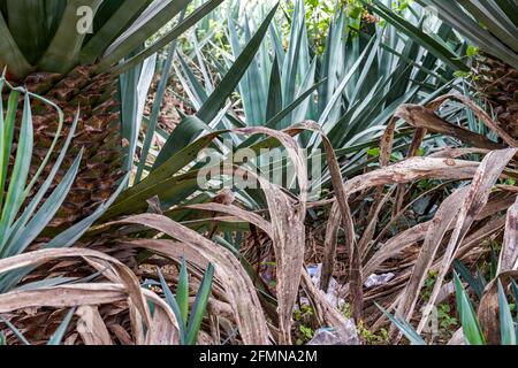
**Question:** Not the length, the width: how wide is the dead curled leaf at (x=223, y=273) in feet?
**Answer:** 0.3

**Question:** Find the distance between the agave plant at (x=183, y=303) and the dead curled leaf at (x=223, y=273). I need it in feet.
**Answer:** 1.3

